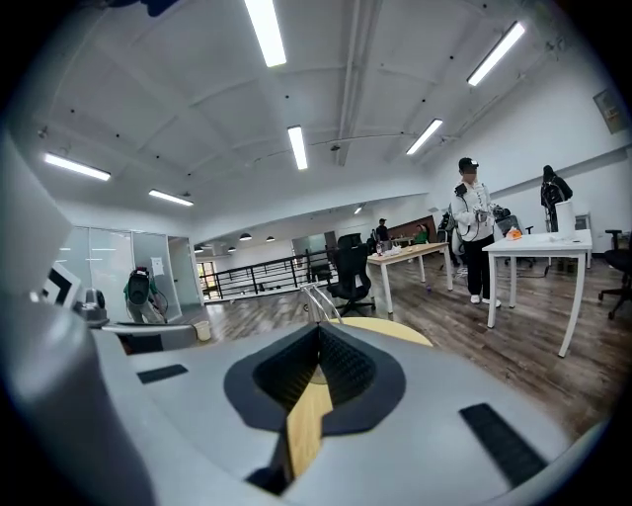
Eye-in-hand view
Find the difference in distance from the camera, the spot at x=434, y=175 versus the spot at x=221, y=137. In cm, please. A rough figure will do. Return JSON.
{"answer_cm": 122}
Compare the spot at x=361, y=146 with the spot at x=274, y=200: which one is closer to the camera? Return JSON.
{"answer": "spot at x=361, y=146"}
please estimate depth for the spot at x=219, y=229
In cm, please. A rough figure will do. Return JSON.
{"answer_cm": 431}
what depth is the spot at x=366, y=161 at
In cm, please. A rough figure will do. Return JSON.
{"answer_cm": 410}
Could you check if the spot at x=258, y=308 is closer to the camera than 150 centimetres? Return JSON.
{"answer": false}
